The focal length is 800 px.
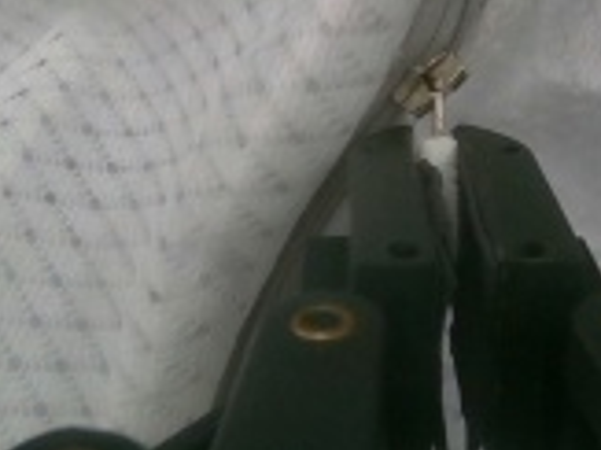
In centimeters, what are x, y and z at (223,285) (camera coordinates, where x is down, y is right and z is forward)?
(0.8, -1.0, 11.3)

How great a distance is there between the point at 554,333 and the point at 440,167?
0.098 feet

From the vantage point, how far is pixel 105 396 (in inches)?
4.74

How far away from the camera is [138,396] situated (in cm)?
11.7

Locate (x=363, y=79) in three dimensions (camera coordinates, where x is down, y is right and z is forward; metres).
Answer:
(-0.019, 0.008, 0.103)

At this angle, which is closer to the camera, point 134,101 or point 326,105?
point 326,105

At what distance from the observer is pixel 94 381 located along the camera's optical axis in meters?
0.12

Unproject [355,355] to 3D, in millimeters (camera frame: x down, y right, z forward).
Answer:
(11, 5, 68)

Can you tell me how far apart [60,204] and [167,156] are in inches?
1.01

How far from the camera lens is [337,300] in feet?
0.25

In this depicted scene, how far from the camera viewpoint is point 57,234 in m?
0.14

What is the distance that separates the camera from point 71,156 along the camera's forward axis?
0.14 metres

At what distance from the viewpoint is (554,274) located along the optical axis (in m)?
0.07

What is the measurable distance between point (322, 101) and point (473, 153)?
2.0cm

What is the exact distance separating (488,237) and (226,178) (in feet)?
0.13

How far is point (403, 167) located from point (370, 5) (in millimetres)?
32

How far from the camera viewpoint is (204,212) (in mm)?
108

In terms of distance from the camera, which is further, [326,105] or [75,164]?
[75,164]

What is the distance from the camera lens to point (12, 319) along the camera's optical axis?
0.450 feet
